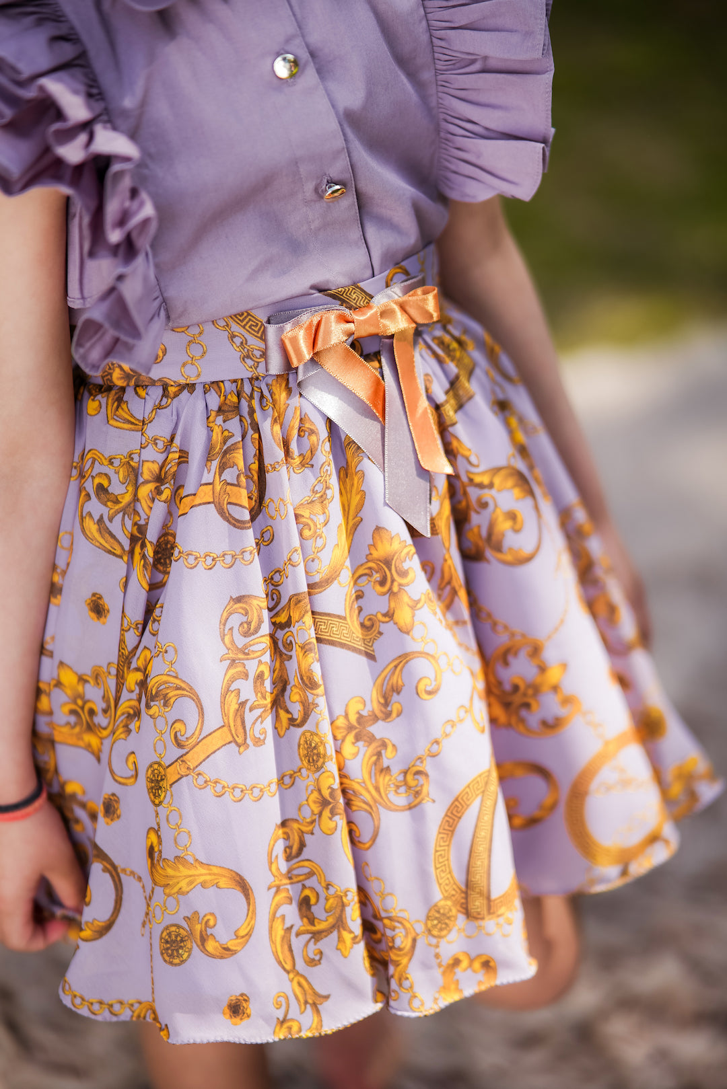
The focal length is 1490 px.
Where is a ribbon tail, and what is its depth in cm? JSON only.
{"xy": [401, 453], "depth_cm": 81.1}
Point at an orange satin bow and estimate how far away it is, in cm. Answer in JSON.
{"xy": [366, 380], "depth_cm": 80.8}
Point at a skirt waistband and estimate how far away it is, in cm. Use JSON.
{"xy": [246, 333], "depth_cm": 78.4}
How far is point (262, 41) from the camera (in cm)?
73.8
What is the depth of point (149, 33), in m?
0.72
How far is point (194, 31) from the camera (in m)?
0.73
